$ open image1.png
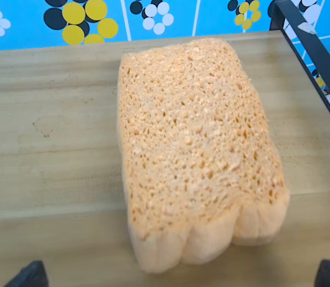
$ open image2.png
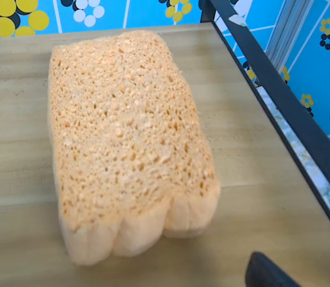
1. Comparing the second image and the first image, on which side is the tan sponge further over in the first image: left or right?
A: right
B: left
A
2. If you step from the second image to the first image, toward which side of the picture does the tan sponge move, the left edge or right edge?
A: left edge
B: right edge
B
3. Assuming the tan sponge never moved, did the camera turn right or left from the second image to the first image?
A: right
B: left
B
